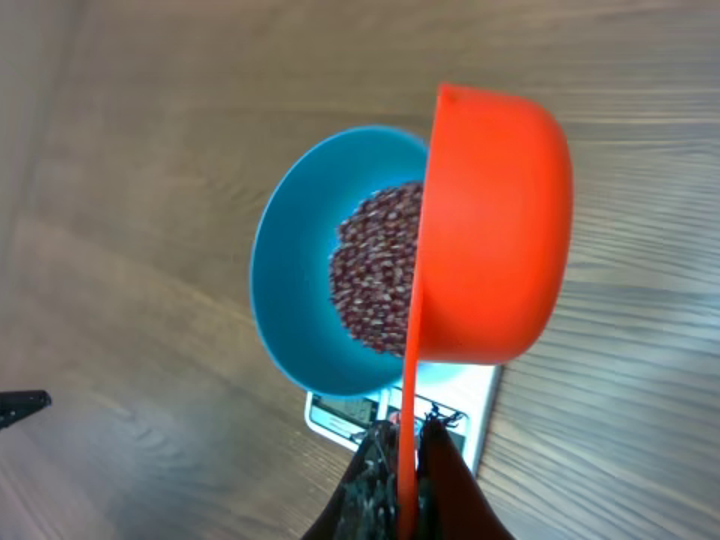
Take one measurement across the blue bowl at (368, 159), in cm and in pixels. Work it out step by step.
True size ≈ 16.5 cm
Edges: (317, 392), (347, 131)
Size in pixels = sqrt((347 - 317)^2 + (392 - 131)^2) = 263 px
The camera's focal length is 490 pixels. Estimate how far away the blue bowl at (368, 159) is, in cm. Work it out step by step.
Distance = focal length * true size / size in pixels = 490 * 16.5 / 263 = 30.7 cm
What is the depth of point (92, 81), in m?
0.750
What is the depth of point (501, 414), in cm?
33.7
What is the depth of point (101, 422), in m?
0.584
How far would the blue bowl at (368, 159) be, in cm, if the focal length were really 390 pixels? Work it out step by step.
Distance = focal length * true size / size in pixels = 390 * 16.5 / 263 = 24.5 cm
